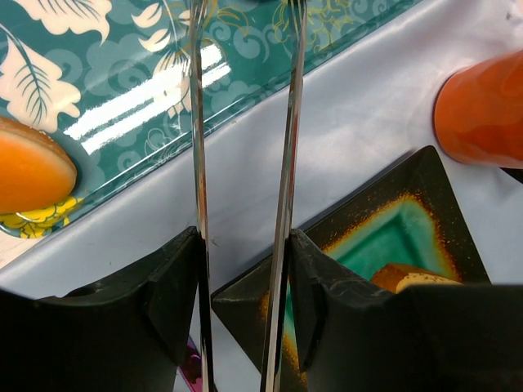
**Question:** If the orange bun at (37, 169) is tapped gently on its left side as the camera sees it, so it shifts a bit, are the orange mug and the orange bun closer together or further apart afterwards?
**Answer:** closer together

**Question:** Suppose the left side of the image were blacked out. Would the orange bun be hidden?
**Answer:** yes

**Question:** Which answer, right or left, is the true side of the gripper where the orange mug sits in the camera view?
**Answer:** right

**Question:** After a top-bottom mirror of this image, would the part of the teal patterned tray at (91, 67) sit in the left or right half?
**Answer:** left

